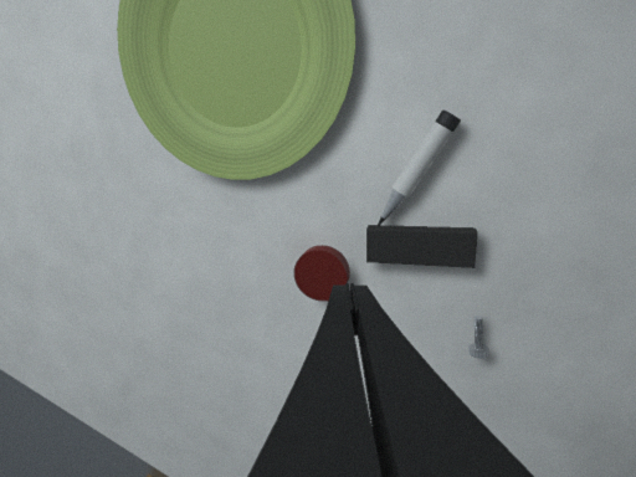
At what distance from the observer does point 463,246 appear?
0.345 m

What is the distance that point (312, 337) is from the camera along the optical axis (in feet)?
1.437

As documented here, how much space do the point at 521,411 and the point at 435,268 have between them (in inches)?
7.17

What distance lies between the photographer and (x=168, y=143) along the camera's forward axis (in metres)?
0.399

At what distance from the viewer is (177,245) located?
1.478ft

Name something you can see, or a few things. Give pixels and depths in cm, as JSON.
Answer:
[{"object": "block", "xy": [421, 245], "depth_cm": 35.5}, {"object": "bolt", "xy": [478, 340], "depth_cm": 37.3}, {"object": "marker", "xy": [421, 160], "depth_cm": 33.3}, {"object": "plate", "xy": [236, 77], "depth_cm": 36.9}, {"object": "cap", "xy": [321, 272], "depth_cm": 39.1}]

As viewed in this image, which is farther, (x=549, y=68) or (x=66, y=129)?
(x=66, y=129)

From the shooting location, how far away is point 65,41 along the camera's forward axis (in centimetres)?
41.1

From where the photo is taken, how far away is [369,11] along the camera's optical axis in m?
0.326

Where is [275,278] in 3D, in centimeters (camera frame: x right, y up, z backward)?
(-4.9, -4.6, -42.8)

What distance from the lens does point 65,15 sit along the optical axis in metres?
0.402

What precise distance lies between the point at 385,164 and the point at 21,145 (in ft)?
1.478

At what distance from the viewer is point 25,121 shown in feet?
1.496

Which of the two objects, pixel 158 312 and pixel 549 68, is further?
pixel 158 312

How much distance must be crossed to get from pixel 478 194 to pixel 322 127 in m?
0.158

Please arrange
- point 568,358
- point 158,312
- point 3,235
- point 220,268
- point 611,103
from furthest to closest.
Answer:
point 3,235 → point 158,312 → point 220,268 → point 568,358 → point 611,103

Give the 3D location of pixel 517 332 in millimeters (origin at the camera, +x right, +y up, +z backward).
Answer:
(198, -93, -373)

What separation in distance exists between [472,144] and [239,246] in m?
0.264
